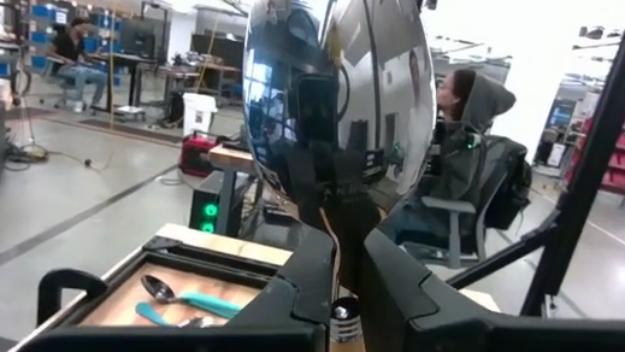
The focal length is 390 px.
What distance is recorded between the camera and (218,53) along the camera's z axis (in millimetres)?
5150

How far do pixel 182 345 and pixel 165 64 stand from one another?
18.571 ft

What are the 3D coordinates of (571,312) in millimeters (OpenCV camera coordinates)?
(1729, 913, 2610)

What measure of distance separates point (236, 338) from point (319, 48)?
0.185ft

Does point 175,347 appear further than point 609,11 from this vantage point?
No

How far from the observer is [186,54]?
5.17m

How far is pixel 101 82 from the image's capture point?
16.861 ft

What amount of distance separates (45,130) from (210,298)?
4943 mm

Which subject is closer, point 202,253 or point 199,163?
point 202,253

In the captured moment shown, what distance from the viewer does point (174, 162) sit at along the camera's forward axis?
171.39 inches

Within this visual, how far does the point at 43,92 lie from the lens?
5.14 m

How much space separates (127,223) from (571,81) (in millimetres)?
5462

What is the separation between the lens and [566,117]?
5201mm

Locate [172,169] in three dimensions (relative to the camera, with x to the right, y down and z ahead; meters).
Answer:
(-1.486, -0.071, 4.112)

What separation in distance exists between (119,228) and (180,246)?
2.19m

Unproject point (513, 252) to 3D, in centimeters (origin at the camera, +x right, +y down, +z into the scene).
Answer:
(34.7, 13.2, 67.6)

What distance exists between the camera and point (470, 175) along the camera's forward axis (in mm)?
1656

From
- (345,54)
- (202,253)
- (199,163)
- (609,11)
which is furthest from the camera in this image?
(609,11)

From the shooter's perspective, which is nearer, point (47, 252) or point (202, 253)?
point (202, 253)

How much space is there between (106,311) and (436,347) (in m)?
0.65

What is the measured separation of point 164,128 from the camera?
5.37 meters

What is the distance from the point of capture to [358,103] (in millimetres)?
77

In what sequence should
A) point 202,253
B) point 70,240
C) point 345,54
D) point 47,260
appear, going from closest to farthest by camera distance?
point 345,54 → point 202,253 → point 47,260 → point 70,240
